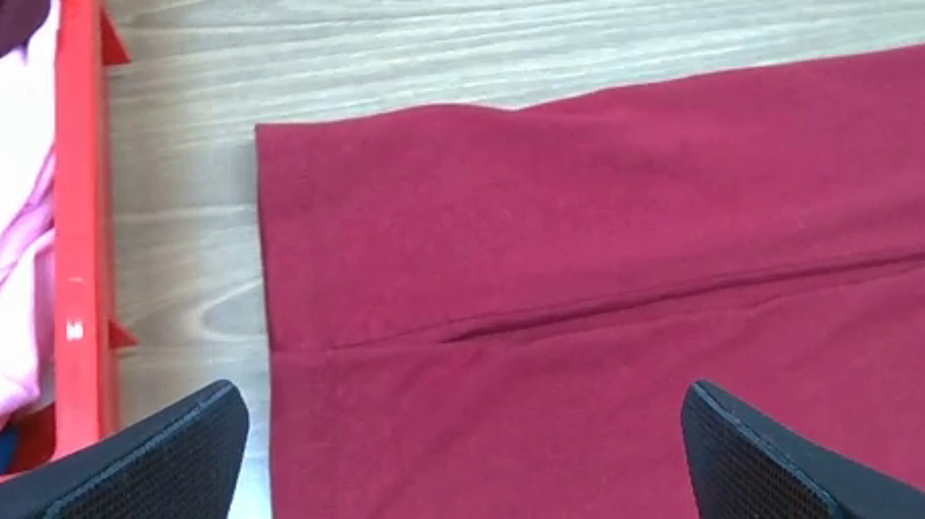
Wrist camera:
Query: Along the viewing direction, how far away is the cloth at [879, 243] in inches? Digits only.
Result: 15.4
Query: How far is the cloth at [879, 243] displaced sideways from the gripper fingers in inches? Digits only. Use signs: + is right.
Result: 7.9
